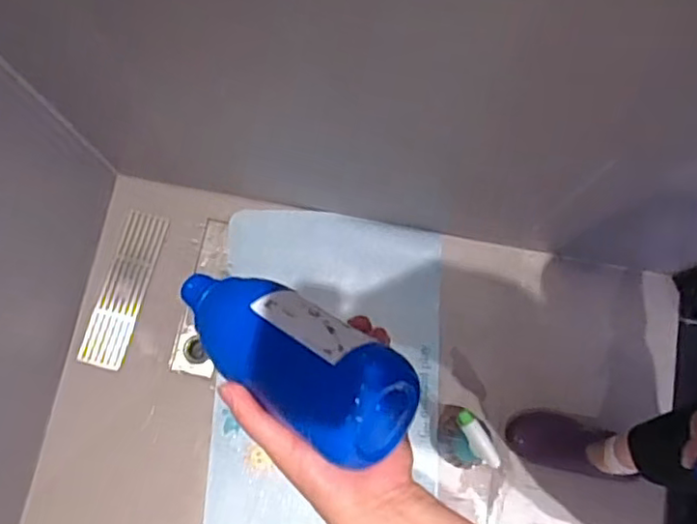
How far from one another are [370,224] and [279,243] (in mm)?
178

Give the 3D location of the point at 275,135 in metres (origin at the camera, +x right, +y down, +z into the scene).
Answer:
(-0.101, -0.174, 0.866)

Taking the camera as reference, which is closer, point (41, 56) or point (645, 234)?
point (41, 56)

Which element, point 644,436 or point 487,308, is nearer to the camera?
point 644,436

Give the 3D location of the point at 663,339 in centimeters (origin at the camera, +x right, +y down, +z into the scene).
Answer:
(58.4, 14.4, 116.3)

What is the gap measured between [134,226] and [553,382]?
0.84 metres

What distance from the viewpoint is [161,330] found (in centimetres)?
121.4

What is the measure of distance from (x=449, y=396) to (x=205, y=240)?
557 mm

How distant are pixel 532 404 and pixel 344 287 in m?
0.41

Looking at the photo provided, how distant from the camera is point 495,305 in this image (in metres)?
1.18

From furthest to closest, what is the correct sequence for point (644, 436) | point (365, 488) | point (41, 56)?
point (644, 436)
point (41, 56)
point (365, 488)

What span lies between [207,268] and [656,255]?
2.657 feet

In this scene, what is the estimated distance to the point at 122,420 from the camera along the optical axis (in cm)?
116.4

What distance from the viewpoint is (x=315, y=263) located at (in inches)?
47.05

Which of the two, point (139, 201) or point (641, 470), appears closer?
point (641, 470)

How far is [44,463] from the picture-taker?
110.6cm

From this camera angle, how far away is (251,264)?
1.19 metres

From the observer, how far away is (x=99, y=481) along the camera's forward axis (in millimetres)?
1132

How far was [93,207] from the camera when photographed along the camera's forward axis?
1.06 metres

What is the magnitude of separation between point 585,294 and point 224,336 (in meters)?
0.95

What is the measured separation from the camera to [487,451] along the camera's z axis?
0.90 meters

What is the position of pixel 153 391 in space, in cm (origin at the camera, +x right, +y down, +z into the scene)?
(-37.1, 24.4, 119.1)

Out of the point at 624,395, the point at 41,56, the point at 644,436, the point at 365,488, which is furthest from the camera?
the point at 624,395
